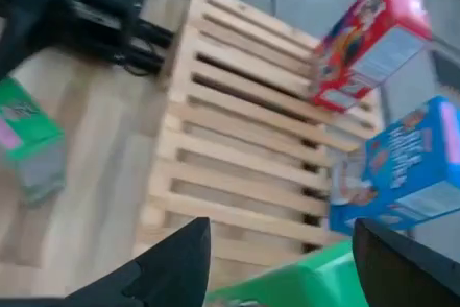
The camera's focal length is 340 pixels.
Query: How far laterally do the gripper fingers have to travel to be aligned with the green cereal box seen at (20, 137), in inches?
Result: 7.6 left
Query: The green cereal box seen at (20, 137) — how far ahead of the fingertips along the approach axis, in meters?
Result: 0.159
